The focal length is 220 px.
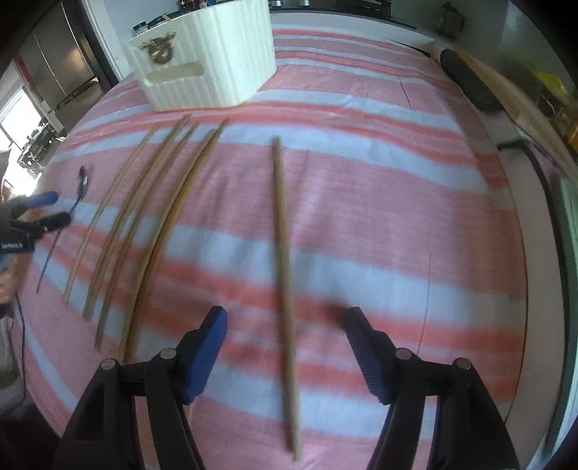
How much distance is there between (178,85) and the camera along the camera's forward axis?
0.180 m

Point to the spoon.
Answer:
(81, 184)

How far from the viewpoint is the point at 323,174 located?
158 millimetres

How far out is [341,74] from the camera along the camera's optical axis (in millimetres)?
222

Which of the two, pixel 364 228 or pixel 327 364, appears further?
pixel 364 228

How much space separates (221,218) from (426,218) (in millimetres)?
149

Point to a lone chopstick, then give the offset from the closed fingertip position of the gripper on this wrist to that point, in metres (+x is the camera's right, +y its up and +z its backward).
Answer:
(284, 260), offset (-0.002, 0.030, -0.007)

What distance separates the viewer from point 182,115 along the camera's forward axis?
21.2 cm

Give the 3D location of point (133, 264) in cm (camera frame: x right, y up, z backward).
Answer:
(-11.8, -1.1, -14.4)

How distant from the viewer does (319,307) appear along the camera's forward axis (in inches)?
4.89

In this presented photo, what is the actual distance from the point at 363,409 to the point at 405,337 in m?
0.050

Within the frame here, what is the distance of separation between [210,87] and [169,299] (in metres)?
0.212

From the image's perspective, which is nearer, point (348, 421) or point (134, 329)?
point (348, 421)

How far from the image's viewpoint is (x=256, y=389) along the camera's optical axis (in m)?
0.108

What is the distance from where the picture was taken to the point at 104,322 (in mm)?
126

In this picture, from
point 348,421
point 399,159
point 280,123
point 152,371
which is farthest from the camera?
point 280,123

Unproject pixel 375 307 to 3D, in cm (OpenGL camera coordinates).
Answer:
(5.3, -3.4, -12.1)

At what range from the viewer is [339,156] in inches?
6.46

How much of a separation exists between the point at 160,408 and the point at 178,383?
17 millimetres

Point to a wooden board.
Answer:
(504, 92)
